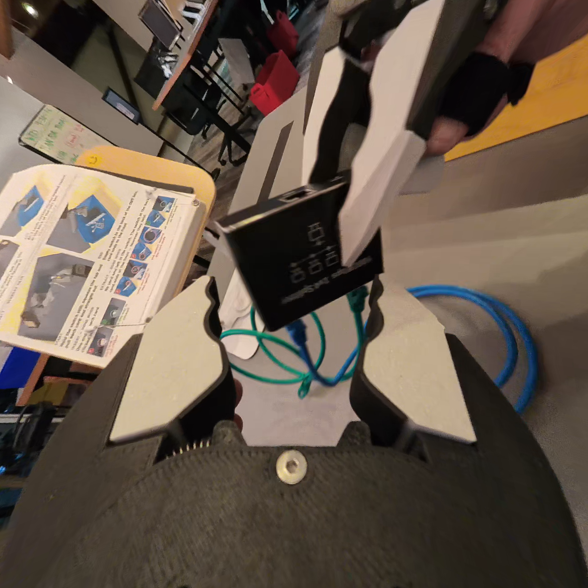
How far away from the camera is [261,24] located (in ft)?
8.474

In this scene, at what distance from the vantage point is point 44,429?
5.501ft

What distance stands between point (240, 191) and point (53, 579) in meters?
0.779

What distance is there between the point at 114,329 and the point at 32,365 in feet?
4.511

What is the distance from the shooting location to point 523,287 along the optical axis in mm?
227

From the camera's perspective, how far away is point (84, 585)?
0.119 ft

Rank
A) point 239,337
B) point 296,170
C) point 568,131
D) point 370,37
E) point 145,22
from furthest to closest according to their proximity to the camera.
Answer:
point 145,22
point 296,170
point 239,337
point 568,131
point 370,37

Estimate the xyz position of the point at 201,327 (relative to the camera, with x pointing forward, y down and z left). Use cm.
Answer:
(8.9, 1.2, 3.3)

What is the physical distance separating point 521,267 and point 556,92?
158mm

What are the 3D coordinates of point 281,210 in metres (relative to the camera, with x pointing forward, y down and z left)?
(0.115, -0.039, 0.006)

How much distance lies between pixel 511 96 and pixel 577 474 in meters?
0.252

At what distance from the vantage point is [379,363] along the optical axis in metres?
0.075

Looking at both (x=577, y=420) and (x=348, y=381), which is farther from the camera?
(x=348, y=381)

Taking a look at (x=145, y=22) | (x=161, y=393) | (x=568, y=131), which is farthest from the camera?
(x=145, y=22)

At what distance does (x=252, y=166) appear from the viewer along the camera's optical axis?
733 mm

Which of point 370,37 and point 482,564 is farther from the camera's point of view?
point 370,37

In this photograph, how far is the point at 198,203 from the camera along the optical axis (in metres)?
0.386

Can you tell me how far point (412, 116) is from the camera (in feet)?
0.305

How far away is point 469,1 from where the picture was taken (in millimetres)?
77

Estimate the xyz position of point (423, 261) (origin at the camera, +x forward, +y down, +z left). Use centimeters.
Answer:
(29.8, -3.9, -15.4)

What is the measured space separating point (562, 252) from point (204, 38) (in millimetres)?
2609

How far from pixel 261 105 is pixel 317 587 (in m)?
3.111

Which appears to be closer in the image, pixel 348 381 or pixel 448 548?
pixel 448 548
